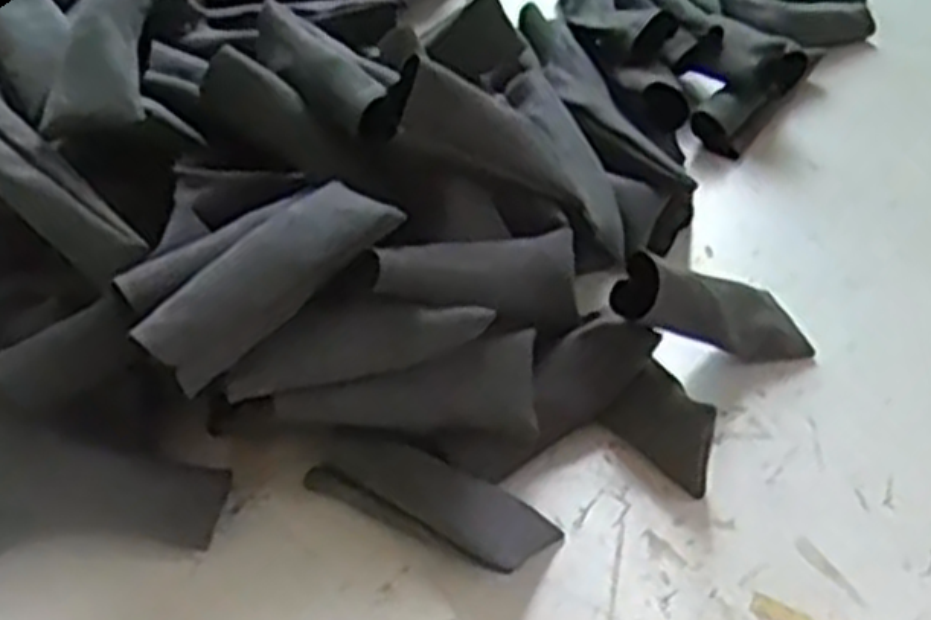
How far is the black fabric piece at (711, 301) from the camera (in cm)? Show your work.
Edges: (619, 280), (814, 351)
True size ≈ 9.2 cm
Size in the image = √((814 − 619)² + (351 − 280)²) = 208 px
Focal length ≈ 1120 px
Distance = focal length × true size / size in the image = 1120 × 9.2 / 208 = 49.5 cm
